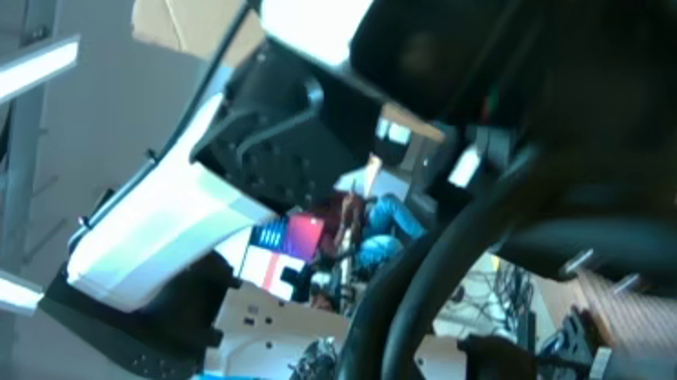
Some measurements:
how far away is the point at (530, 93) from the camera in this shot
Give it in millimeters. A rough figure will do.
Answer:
Approximately 137 mm.
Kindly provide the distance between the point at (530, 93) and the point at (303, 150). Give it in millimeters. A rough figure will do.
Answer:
Approximately 120 mm.
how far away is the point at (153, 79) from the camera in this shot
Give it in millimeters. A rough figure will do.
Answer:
Approximately 3542 mm.
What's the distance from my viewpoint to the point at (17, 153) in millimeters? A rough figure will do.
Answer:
Approximately 3699 mm.
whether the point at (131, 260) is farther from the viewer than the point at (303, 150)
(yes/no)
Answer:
Yes.
